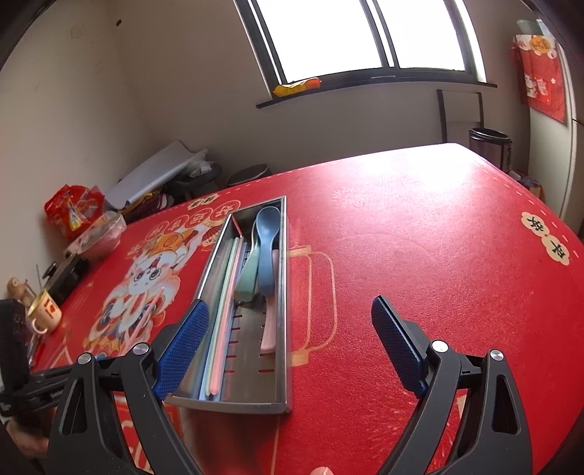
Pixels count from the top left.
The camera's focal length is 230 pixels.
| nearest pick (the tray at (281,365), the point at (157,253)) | The tray at (281,365) |
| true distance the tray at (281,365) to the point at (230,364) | 7.7 centimeters |
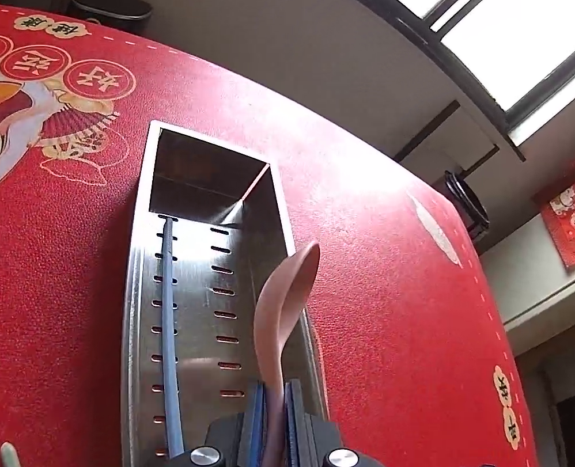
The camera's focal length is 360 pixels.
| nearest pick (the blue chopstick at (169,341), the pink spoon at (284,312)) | The pink spoon |
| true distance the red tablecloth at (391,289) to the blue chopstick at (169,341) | 22.4 centimeters |
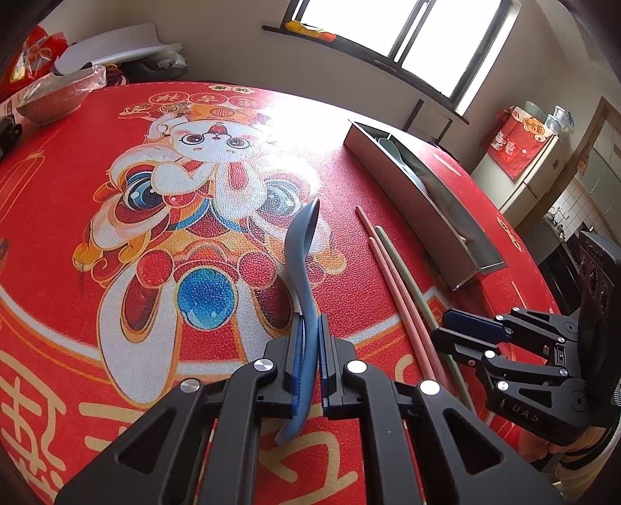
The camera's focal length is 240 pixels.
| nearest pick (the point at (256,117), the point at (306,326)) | The point at (306,326) |
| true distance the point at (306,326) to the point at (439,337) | 10.3 centimeters |
